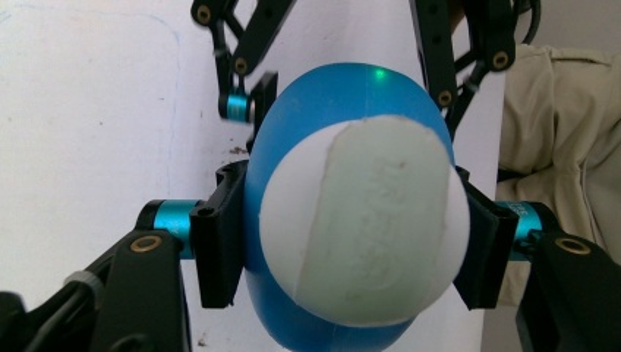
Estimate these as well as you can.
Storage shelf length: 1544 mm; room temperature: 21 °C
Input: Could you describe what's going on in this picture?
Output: Black gripper fingers with teal joints are closed around a smooth, rounded object above a pale surface. More black linkages reach in from the top, and some creased beige fabric is visible at the right edge.
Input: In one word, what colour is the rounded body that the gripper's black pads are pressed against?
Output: Blue
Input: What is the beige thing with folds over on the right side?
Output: Fabric, probably someone's clothing
Input: which is deeper the spot at pixel (513,166) or the spot at (363,223)
Output: spot at pixel (513,166)
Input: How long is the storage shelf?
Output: 1544 mm
